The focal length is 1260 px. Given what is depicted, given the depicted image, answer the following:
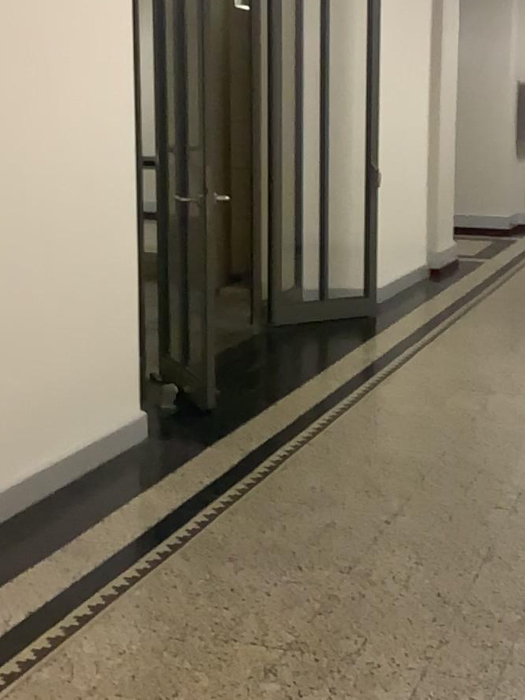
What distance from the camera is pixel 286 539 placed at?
445 centimetres

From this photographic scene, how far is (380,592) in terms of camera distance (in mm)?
3987

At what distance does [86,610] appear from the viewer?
12.7 feet

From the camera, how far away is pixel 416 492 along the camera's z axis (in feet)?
16.1

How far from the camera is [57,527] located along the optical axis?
4556 millimetres

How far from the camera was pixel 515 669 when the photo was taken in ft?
11.3

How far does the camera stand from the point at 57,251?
4863 mm
